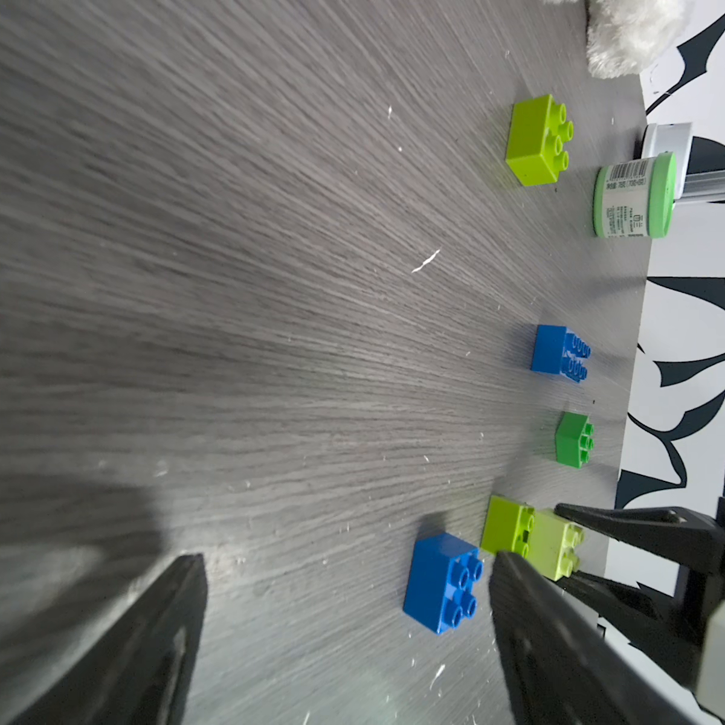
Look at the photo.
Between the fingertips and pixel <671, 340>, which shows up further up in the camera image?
Pixel <671, 340>

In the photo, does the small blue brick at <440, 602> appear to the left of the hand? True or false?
False

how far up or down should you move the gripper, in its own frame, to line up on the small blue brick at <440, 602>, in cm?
Down 9 centimetres

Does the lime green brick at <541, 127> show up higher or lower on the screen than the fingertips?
Higher

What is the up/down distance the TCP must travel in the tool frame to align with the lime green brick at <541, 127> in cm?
Up 9 centimetres

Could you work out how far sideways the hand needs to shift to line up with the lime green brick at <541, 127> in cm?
Right 10 centimetres

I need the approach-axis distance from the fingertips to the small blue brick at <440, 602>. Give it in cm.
About 5 centimetres

